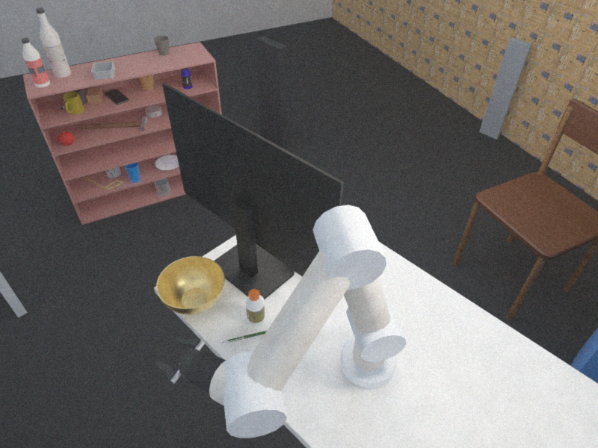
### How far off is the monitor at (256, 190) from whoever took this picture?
1.19 m

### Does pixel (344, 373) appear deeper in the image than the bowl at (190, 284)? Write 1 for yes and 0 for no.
0

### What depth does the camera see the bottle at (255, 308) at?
1.25 m

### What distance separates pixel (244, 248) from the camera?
1.35 m

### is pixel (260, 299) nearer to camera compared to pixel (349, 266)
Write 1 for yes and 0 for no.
0

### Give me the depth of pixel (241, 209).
1.24 m

